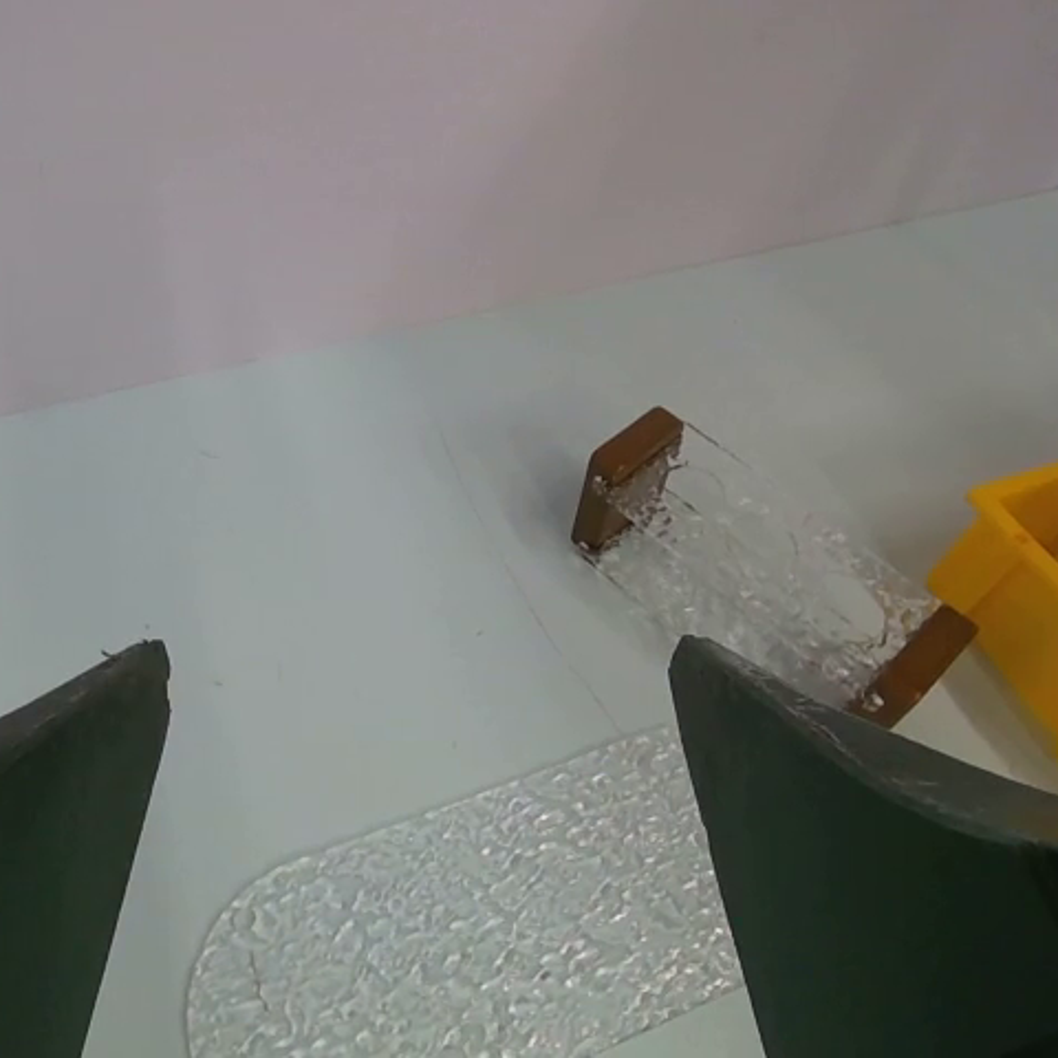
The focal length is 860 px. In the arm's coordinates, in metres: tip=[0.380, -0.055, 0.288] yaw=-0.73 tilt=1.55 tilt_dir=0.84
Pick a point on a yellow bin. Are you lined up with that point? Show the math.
Yellow bin: pixel (1050, 638)
Spot straight below the gripper: (434, 977)
Gap right in the image ≈ 0.306 m
Gap up in the image ≈ 0.140 m
Image right, in the arm's axes = (cos(yaw), sin(yaw)) = (cos(-0.73), sin(-0.73)) = (0.745, -0.667)
Image up, in the arm's axes = (-sin(yaw), cos(yaw)) = (0.667, 0.745)
Move = gap right * image right + gap up * image up = 0.306 * (0.745, -0.667) + 0.140 * (0.667, 0.745) = (0.321, -0.100) m
Goal = tip + move = (0.380, -0.055) + (0.321, -0.100) = (0.701, -0.155) m
Distance to move = sqrt(0.321^2 + (-0.100)^2) = 0.336 m
Lined up (within 0.02 m)? 0.336 >= 0.02, so no
